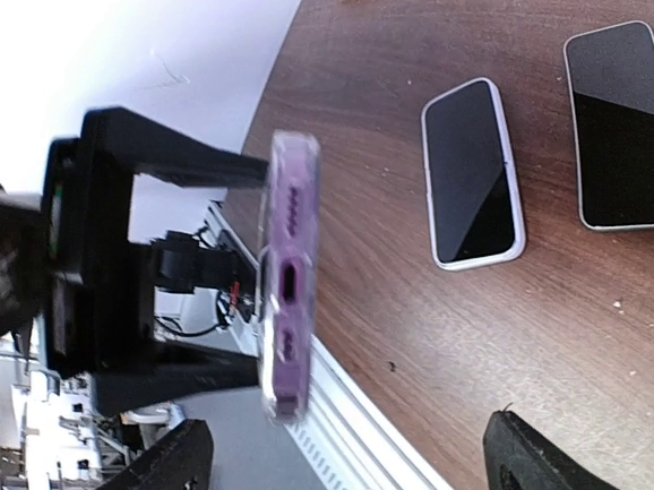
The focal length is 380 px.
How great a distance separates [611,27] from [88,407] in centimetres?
434.8

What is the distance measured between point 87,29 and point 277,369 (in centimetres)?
68.5

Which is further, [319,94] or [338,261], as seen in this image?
[319,94]

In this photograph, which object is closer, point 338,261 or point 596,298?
point 596,298

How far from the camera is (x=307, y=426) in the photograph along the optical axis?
0.408 meters

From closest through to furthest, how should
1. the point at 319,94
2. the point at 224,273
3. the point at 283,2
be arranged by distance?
the point at 319,94, the point at 224,273, the point at 283,2

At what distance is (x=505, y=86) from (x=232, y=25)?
52.5 cm

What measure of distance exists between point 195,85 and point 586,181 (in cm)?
63.0

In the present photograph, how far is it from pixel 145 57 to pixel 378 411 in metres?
0.640

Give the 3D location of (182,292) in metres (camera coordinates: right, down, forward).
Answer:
(-0.205, 0.068, 0.520)

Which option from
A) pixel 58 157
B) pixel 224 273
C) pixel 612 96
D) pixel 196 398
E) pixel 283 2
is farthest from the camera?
pixel 196 398

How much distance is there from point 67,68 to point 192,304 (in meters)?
0.518

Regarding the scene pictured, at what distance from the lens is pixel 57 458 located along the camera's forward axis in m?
2.538

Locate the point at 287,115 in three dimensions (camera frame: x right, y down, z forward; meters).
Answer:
(-0.060, -0.193, 0.555)

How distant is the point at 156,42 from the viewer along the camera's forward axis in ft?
1.823

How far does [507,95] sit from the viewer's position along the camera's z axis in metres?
0.266

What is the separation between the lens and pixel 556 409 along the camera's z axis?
0.205 metres

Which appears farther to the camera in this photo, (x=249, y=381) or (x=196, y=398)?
(x=196, y=398)

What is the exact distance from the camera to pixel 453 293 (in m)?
0.288

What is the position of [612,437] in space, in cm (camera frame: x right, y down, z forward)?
(17.3, 12.0, 16.9)

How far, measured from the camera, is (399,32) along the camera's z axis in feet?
1.244

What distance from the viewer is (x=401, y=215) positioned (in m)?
0.345

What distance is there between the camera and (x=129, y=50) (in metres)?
0.541
